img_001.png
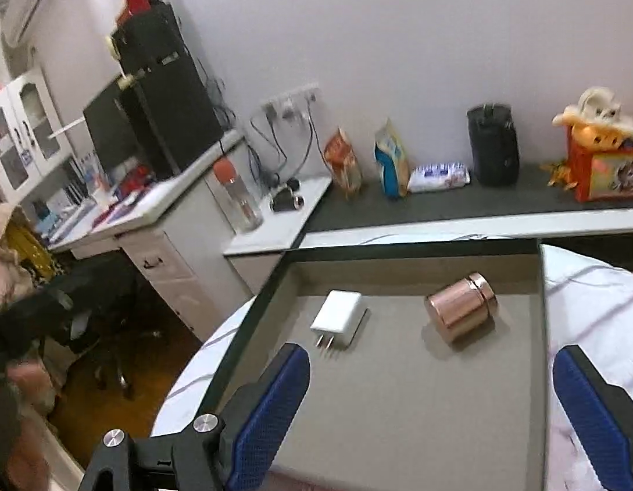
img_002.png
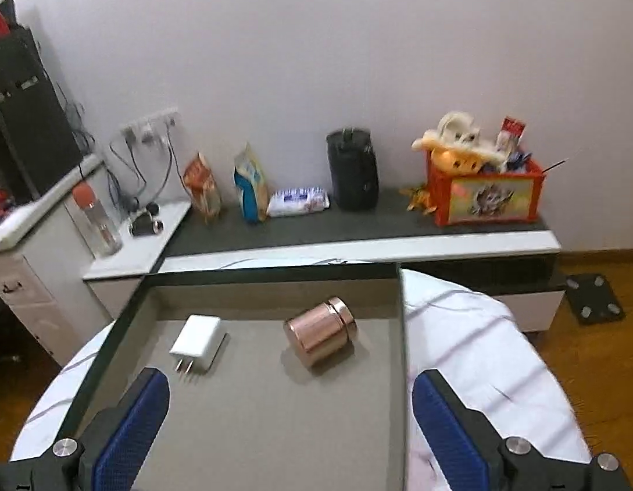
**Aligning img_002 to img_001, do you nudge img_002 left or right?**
Right.

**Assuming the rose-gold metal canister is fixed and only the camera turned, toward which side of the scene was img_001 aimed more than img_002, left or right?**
Left.

